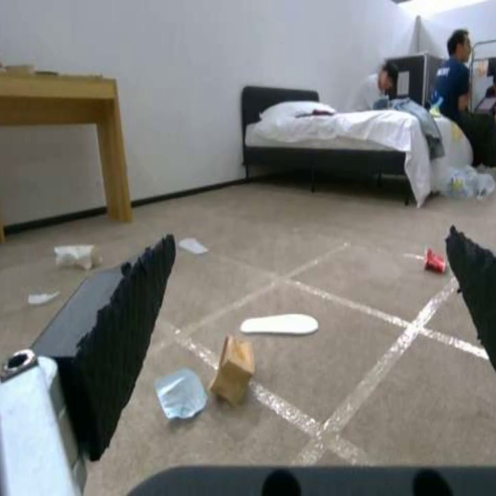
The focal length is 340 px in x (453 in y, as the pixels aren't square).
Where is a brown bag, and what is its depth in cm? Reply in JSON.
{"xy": [233, 368], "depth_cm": 83.2}
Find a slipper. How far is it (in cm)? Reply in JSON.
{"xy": [279, 324], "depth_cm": 117.3}
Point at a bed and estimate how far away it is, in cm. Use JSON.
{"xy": [340, 134], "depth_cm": 295.7}
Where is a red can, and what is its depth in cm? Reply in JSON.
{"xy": [435, 260], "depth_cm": 152.0}
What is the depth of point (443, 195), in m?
2.886
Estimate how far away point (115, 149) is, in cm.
242.7
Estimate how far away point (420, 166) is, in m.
2.541
